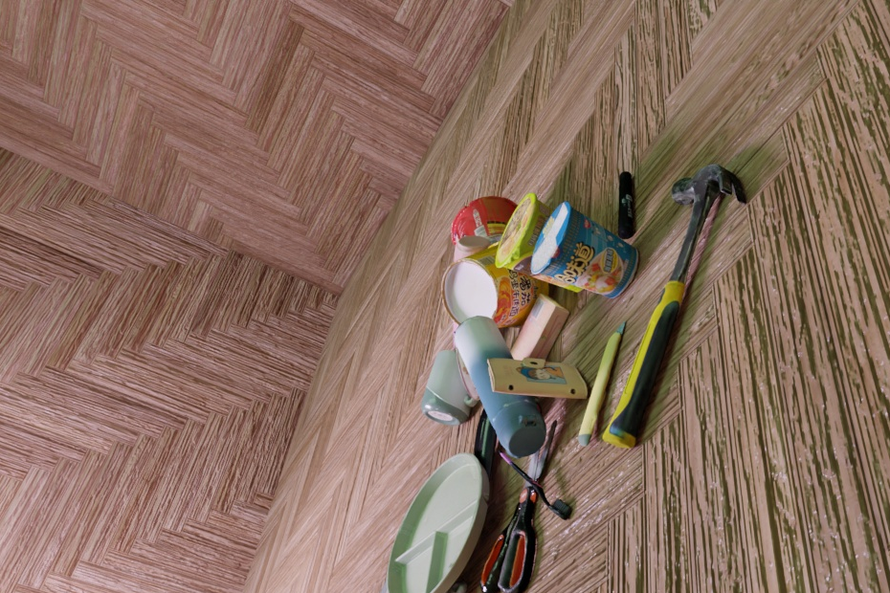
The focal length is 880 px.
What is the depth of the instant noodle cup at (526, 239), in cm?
120.8
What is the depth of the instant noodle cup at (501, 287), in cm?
131.3
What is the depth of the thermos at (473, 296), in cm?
145.1
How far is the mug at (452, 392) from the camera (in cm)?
144.9
